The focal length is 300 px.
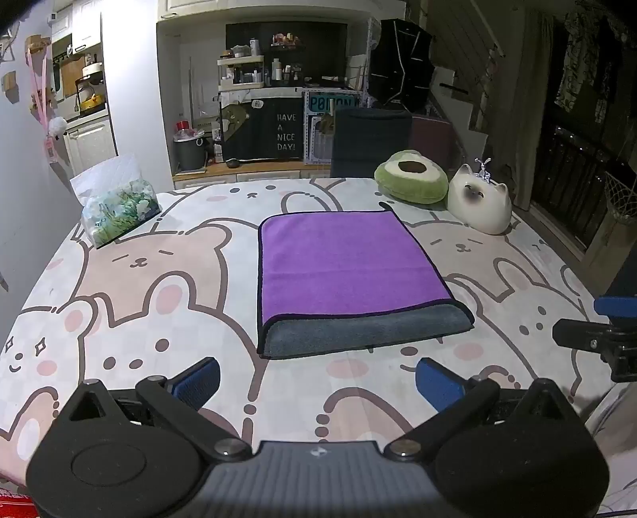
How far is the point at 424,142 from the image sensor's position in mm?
1809

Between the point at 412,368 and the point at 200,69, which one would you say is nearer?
the point at 412,368

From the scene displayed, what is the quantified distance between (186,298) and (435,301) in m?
0.36

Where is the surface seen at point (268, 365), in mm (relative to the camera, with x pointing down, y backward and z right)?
(87, -339, -58)

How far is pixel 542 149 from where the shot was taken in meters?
2.11

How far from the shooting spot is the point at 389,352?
359mm

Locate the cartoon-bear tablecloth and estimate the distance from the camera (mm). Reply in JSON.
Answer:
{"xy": [159, 279], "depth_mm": 434}

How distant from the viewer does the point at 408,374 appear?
0.34 metres

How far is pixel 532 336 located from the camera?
37.8cm

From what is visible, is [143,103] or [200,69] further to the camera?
[200,69]

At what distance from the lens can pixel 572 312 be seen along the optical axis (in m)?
0.42

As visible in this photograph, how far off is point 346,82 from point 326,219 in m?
2.07

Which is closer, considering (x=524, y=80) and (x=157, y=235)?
(x=157, y=235)

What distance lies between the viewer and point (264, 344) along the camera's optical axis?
1.109 ft

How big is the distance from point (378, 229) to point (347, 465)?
0.53 metres

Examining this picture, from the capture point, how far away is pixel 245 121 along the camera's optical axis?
6.097 feet

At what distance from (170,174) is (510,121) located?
323.6cm

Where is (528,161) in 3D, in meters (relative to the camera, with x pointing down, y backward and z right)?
(-1.294, -2.199, 2.098)
